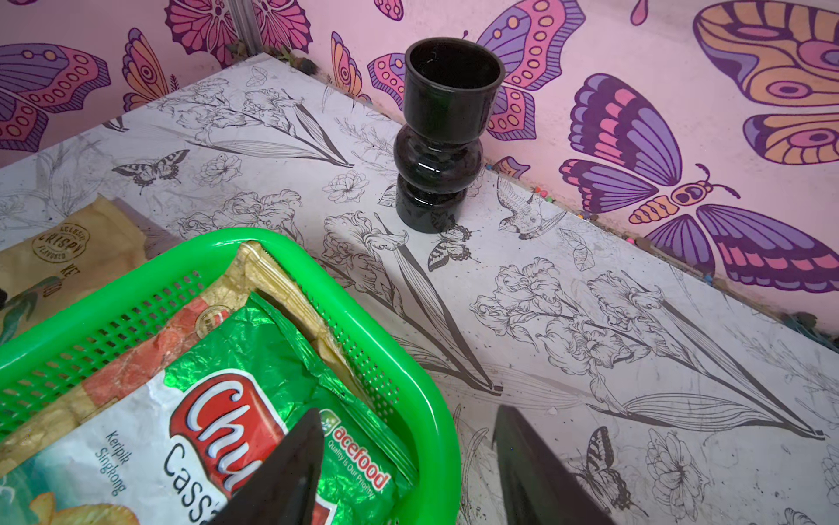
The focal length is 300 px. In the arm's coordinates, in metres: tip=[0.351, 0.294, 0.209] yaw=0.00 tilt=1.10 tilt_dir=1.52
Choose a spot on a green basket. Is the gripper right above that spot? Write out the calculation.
Green basket: at (77, 341)
Spot straight below the gripper: (394, 458)
Gap right in the picture ≈ -0.214 m
Gap up in the picture ≈ 0.056 m
Picture right, in the arm's axes = (cos(yaw), sin(yaw)) = (cos(0.00), sin(0.00)) = (1.000, 0.000)
Picture up, in the arm's axes = (-sin(yaw), cos(yaw)) = (0.000, 1.000)
Move = gap right × picture right + gap up × picture up = -0.214 × (1.000, 0.000) + 0.056 × (0.000, 1.000) = (-0.214, 0.056) m
Target = tip + move = (0.351, 0.294) + (-0.214, 0.056) = (0.137, 0.350) m
Distance to move = √((-0.214)² + 0.056²) = 0.221 m
Lined up (within 0.02 m)? 0.221 ≥ 0.02, so no
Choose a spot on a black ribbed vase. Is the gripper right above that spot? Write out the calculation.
Black ribbed vase: at (452, 71)
Spot straight below the gripper: (394, 458)
Gap right in the picture ≈ 0.041 m
Gap up in the picture ≈ 0.311 m
Picture right, in the arm's axes = (cos(yaw), sin(yaw)) = (cos(0.00), sin(0.00)) = (1.000, 0.000)
Picture up, in the arm's axes = (-sin(yaw), cos(yaw)) = (0.000, 1.000)
Move = gap right × picture right + gap up × picture up = 0.041 × (1.000, 0.000) + 0.311 × (0.000, 1.000) = (0.041, 0.311) m
Target = tip + move = (0.351, 0.294) + (0.041, 0.311) = (0.392, 0.605) m
Distance to move = √(0.041² + 0.311²) = 0.314 m
Lined up (within 0.02 m)? 0.314 ≥ 0.02, so no
